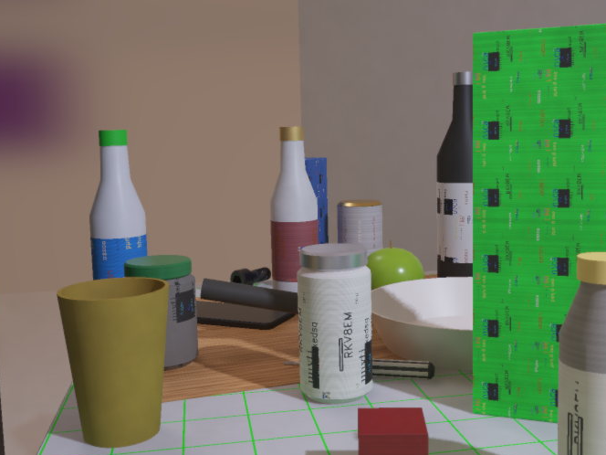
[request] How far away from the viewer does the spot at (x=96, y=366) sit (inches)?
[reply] 20.3
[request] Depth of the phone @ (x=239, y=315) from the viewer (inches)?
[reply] 34.1
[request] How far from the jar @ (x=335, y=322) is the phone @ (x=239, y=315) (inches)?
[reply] 11.8
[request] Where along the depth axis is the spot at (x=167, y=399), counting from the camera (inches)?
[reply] 24.4
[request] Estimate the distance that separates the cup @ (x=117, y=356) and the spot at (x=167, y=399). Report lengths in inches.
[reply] 4.7
